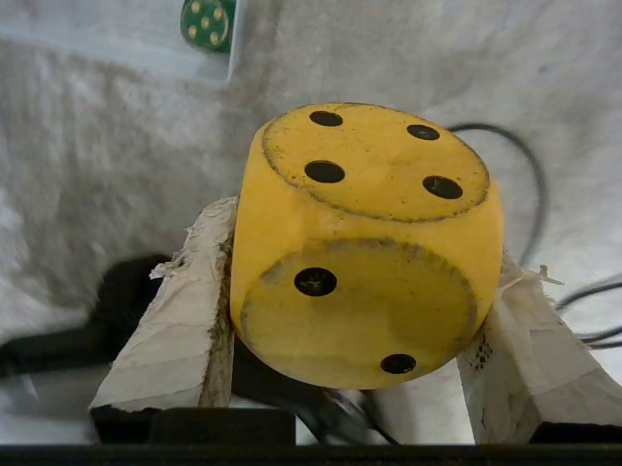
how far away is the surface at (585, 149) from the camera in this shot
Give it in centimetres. roughly 47 centimetres
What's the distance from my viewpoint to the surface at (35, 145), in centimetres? roughly 54 centimetres
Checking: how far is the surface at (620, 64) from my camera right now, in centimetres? roughly 43 centimetres
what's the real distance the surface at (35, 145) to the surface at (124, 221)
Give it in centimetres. roughly 15 centimetres
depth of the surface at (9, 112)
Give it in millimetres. roughly 522 millimetres
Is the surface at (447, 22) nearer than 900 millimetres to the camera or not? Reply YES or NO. YES
